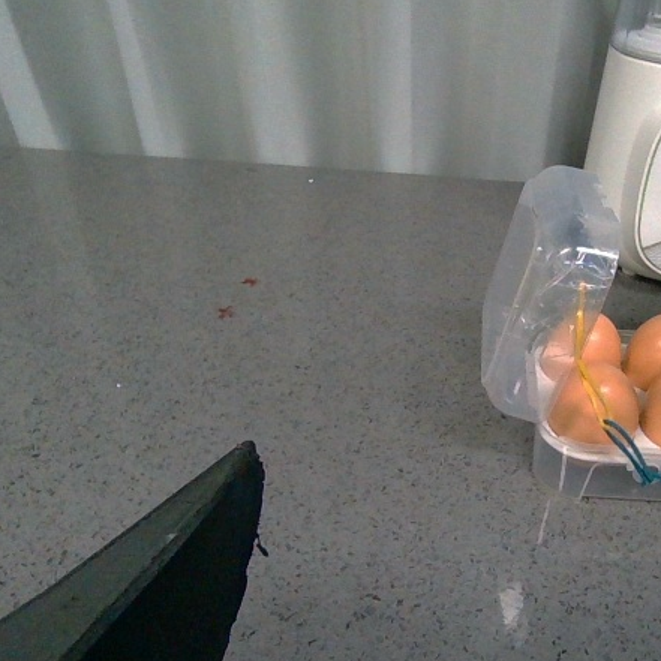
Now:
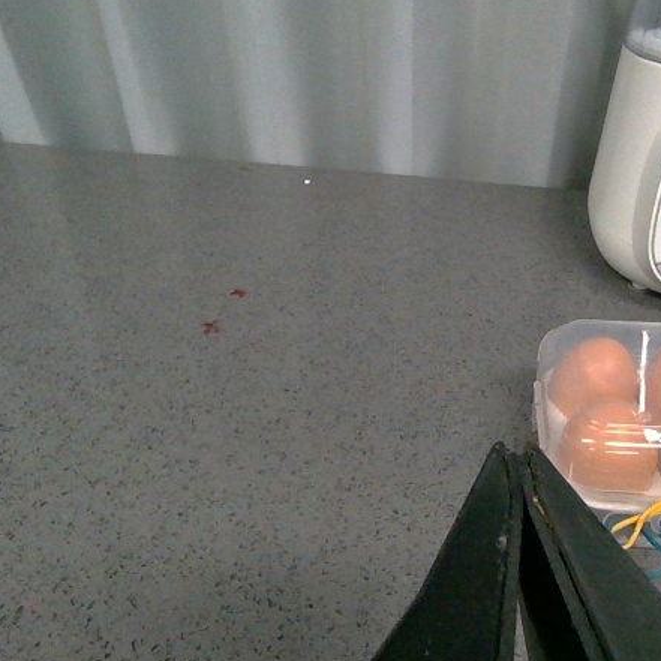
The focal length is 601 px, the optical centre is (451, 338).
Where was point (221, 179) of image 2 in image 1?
[228, 178]
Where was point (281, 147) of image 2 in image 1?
[286, 148]
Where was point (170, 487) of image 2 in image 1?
[193, 451]
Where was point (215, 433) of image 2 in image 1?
[232, 405]
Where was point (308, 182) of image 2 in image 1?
[312, 181]
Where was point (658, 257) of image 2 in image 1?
[644, 242]
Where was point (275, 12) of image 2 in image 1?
[279, 19]
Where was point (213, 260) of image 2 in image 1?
[225, 252]
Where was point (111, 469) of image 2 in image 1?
[139, 436]
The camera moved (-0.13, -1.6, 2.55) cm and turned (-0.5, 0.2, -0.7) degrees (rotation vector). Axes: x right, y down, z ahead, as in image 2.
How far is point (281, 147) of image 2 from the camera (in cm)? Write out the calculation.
Same point in image 1: (286, 148)
Lens distortion: small
Without the rotation = (286, 148) rotated by (0.5, -0.2, 0.7) degrees = (286, 140)
Disparity in y = 140 - 147 = -7 px, too small to triangulate
Depth by eye ~ 66.9 cm
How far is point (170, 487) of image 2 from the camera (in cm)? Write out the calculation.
Same point in image 1: (193, 451)
Lens distortion: small
Without the rotation = (193, 451) rotated by (0.5, -0.2, 0.7) degrees = (190, 443)
Disparity in y = 443 - 487 = -44 px
Pixels from centre = 443 - 338 = 105 px
Depth = (focal length * move down - pixels from centre * move ahead) / disparity = (601 * (-1.6) - 105 * 2.55) / (-44) = (-961.6 - 267.75) / (-44) = -1229.35 / (-44) = 27.9 cm
